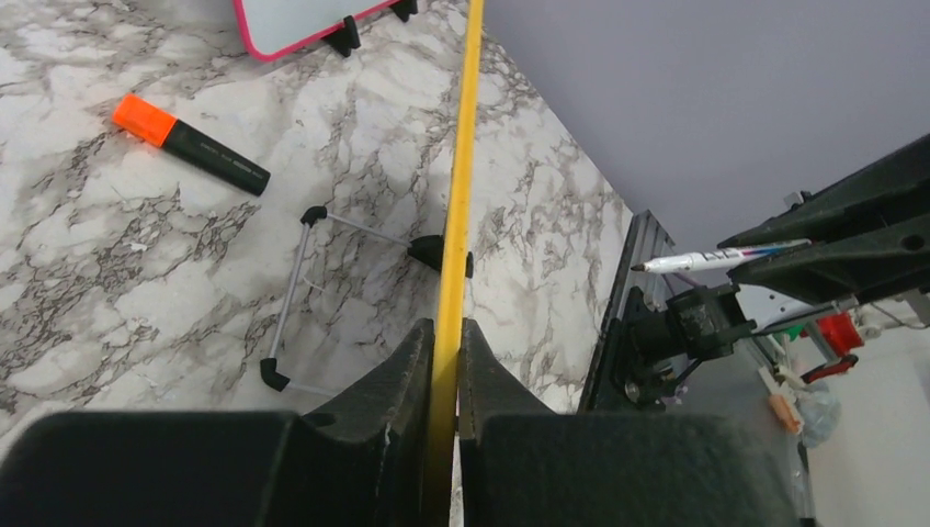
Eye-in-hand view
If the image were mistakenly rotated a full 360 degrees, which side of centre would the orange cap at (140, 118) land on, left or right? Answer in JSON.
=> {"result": "left"}
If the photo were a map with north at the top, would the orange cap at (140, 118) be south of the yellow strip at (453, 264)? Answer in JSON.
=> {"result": "no"}
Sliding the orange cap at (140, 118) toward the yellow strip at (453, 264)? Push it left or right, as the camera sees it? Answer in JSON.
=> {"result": "right"}
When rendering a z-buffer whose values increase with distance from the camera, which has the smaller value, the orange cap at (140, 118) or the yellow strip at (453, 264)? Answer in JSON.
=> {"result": "the yellow strip"}
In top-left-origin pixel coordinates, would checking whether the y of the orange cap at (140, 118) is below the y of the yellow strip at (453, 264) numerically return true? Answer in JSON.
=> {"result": "yes"}
